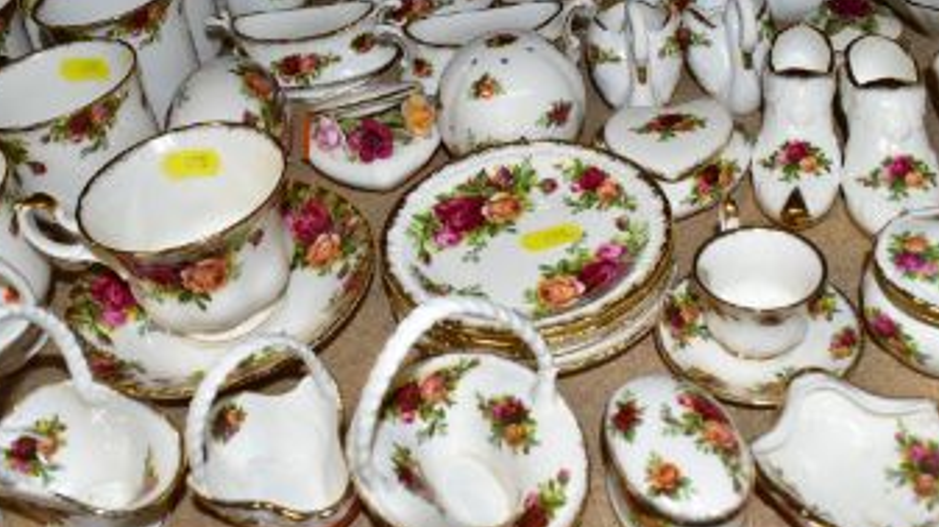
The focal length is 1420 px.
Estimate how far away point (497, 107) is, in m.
0.70
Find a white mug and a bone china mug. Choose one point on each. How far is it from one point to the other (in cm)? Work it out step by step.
White mug: at (62, 115), depth: about 66.3 cm
Bone china mug: at (185, 227), depth: about 66.8 cm
Offset across the image: about 7.7 cm
Depth offset = 66.8 - 66.3 = 0.5 cm
Total distance = sqrt(offset across the image^2 + depth offset^2) = sqrt(7.7^2 + 0.5^2) = 7.7 cm
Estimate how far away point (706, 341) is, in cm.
60.3
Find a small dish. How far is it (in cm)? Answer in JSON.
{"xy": [293, 316], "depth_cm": 63.9}
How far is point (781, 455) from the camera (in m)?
0.55
